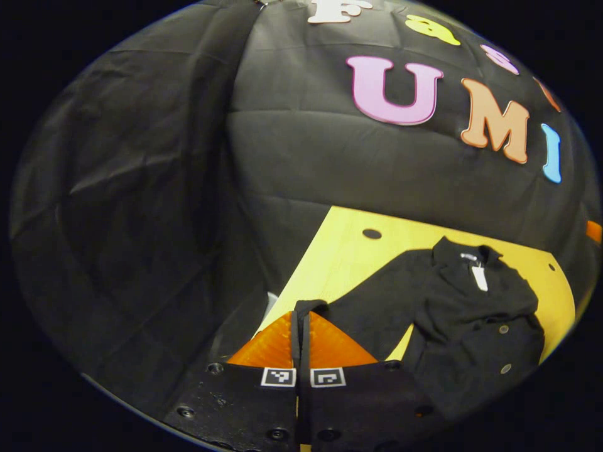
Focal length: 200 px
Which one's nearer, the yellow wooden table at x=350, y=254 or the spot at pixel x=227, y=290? yellow wooden table at x=350, y=254
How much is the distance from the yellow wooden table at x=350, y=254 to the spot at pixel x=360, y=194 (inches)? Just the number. 12.0
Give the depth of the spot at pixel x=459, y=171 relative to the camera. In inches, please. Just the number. 18.8
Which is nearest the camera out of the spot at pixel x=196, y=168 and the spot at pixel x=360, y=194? spot at pixel x=196, y=168
